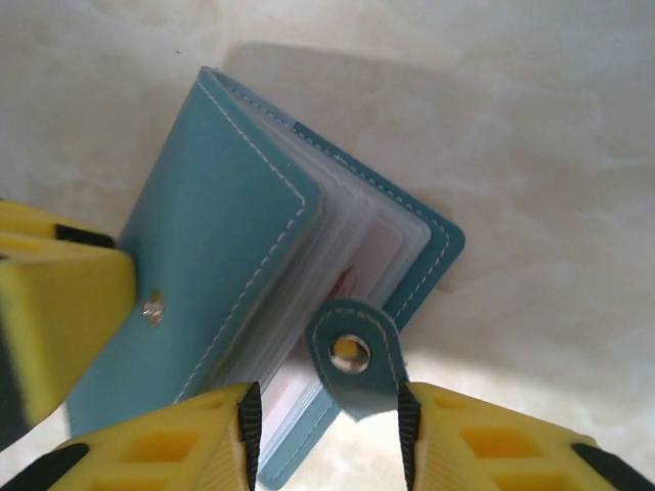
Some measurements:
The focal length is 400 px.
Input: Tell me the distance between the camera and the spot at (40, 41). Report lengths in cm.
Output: 13.3
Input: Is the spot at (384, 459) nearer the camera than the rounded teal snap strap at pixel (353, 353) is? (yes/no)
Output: No
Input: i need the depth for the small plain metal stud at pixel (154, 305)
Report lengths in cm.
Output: 10.3
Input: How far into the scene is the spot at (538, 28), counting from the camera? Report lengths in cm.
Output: 10.1
